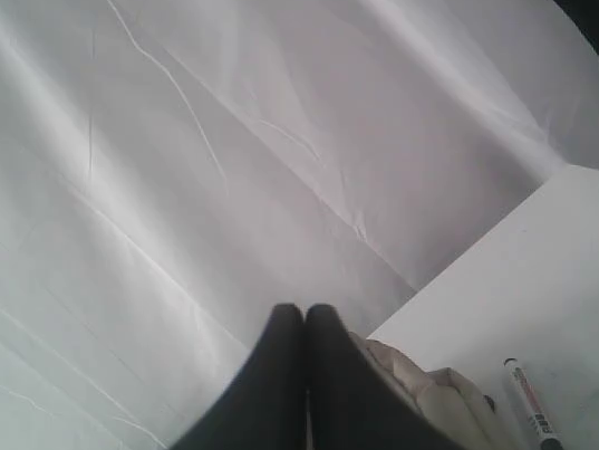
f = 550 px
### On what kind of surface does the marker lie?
A flat, white surface

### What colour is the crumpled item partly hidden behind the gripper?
Beige

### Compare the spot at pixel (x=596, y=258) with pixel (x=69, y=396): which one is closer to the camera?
Looks like the spot at pixel (x=596, y=258).

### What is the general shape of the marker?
Long and cylindrical

